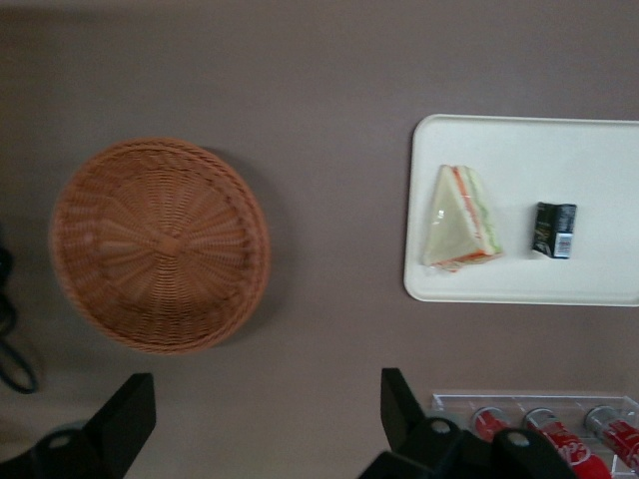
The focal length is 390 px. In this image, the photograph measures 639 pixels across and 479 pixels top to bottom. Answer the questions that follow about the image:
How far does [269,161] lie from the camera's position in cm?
54.7

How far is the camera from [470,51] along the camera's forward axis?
52.5 centimetres

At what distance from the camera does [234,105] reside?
1.761 ft

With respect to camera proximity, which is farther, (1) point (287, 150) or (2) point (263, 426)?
(2) point (263, 426)

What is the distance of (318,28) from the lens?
0.522 m

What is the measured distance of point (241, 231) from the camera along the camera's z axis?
53.5cm

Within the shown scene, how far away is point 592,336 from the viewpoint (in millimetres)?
582

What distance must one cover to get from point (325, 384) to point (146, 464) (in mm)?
319

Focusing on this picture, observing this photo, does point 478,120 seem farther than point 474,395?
No

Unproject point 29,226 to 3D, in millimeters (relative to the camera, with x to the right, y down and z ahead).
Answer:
(-427, -27, 561)

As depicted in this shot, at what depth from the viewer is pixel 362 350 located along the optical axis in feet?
1.926

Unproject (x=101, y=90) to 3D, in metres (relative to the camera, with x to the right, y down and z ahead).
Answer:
(-0.307, -0.215, 0.535)

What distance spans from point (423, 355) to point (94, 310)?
47.8 centimetres

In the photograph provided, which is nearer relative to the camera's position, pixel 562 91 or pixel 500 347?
pixel 562 91

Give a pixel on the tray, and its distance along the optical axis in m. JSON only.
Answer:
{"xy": [599, 150], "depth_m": 0.539}

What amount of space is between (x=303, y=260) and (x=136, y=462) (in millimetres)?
425

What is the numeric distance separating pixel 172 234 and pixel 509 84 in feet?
1.688

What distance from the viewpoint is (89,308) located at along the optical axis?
52.7 cm
